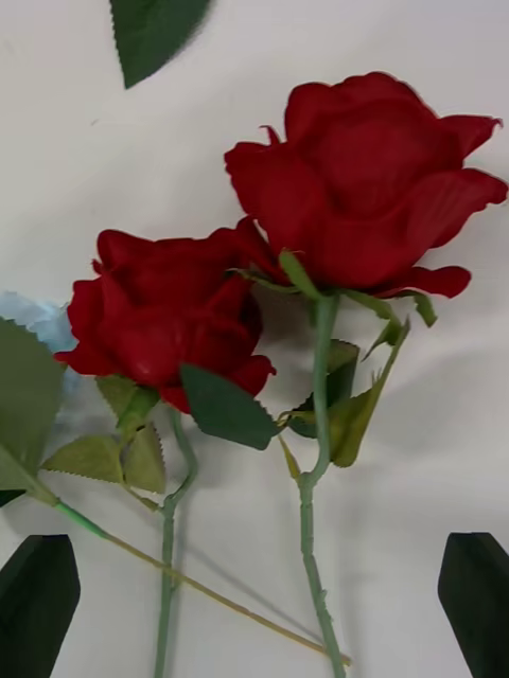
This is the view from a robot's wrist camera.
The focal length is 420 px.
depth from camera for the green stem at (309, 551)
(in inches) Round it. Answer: 8 in
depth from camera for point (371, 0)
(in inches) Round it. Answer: 6 in
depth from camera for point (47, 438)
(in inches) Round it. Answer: 8 in
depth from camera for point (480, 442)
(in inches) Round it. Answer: 7 in
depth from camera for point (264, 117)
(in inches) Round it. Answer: 7 in
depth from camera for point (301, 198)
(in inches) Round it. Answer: 5 in
